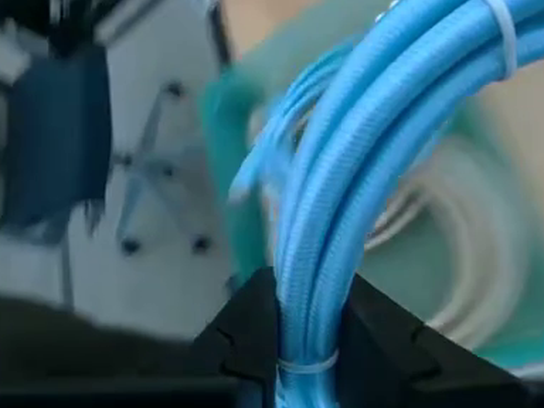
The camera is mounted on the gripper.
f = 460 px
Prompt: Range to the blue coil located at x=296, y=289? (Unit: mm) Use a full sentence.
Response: The depth of the blue coil located at x=296, y=289 is 85 mm.

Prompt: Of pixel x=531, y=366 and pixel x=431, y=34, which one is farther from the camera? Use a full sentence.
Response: Ranking pixel x=431, y=34 and pixel x=531, y=366 by depth, the farther comes out as pixel x=531, y=366.

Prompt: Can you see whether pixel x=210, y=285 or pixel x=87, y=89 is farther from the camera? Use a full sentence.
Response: From the camera's viewpoint, the farther of pixel x=210, y=285 and pixel x=87, y=89 is pixel x=210, y=285.

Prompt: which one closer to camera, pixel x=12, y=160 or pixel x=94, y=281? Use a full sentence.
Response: Of pixel x=12, y=160 and pixel x=94, y=281, the lower depth value goes to pixel x=12, y=160.

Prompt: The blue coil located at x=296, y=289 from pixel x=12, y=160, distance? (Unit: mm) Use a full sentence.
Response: The distance of the blue coil located at x=296, y=289 from pixel x=12, y=160 is about 1536 mm.

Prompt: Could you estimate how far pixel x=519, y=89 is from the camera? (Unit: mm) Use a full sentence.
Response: From the lens, pixel x=519, y=89 is about 299 mm away.

